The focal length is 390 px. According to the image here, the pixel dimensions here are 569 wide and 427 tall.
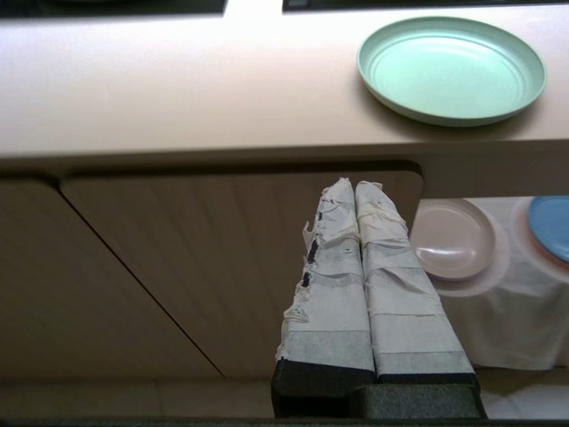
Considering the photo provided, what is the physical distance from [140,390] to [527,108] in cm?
114.4

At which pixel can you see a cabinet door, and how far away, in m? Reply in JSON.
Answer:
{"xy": [226, 261], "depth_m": 0.544}

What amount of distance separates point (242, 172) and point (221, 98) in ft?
0.31

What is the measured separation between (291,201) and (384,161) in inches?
4.47

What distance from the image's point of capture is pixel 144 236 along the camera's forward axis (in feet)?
1.67

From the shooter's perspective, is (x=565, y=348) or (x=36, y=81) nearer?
(x=36, y=81)

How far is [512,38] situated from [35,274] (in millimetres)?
722

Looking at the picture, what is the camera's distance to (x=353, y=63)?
0.46 m

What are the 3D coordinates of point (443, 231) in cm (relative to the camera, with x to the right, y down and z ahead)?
(32.8, 3.7, 76.9)

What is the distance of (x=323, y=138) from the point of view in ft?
1.25

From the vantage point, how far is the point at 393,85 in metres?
0.41

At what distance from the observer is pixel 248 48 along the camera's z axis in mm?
502

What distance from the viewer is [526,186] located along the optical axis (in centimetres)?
40.3

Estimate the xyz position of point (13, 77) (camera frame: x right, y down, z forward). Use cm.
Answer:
(-33.2, -16.8, 51.2)

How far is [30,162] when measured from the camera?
42.6cm

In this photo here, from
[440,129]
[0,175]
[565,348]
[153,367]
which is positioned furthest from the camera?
[153,367]

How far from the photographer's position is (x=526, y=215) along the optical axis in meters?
0.76

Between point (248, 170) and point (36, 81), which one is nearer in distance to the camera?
point (248, 170)
